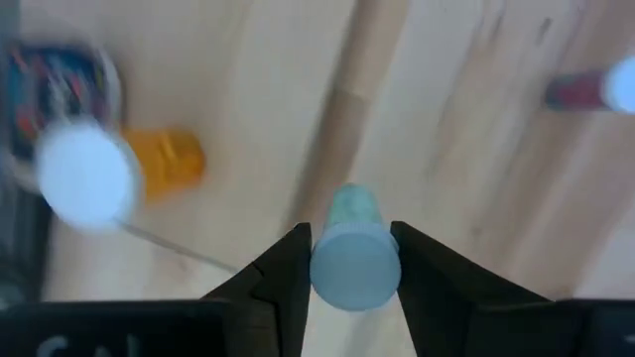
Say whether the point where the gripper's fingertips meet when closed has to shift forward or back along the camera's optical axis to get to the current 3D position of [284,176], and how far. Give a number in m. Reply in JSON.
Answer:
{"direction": "forward", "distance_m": 0.081}

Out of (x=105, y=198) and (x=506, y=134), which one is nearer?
(x=105, y=198)

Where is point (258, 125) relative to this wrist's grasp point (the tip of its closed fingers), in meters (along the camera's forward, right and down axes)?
(0.077, -0.046, -0.052)

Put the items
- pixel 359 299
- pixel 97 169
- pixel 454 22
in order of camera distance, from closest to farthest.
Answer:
pixel 359 299, pixel 97 169, pixel 454 22

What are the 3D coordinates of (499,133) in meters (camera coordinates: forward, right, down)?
(0.208, 0.116, -0.031)

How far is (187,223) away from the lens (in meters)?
0.20

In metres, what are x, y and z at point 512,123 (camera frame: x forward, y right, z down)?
(0.205, 0.123, -0.038)

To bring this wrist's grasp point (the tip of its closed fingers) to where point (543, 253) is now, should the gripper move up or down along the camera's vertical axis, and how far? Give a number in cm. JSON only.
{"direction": "down", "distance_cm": 3.0}

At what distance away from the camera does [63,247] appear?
11.11 inches

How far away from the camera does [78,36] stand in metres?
0.19

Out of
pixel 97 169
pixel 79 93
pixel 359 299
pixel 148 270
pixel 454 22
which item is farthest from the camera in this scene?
pixel 148 270

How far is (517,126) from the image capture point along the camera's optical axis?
20.5 cm

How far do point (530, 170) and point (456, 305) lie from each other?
185mm

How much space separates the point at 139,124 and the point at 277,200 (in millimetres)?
98

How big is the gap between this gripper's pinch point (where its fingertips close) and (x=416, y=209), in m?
0.13

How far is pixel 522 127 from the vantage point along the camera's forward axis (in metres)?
0.20

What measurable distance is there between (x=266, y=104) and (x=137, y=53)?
0.277ft

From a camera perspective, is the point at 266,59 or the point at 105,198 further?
the point at 266,59

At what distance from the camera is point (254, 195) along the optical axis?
19.5 cm

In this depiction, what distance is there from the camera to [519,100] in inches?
7.96

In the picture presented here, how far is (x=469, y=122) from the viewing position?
0.21 m

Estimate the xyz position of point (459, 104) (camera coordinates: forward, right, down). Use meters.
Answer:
(0.208, 0.090, -0.050)

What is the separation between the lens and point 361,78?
0.705 feet

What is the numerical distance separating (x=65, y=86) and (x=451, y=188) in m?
0.23

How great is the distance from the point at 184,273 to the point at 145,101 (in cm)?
14.5

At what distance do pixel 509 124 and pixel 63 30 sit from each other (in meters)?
0.28
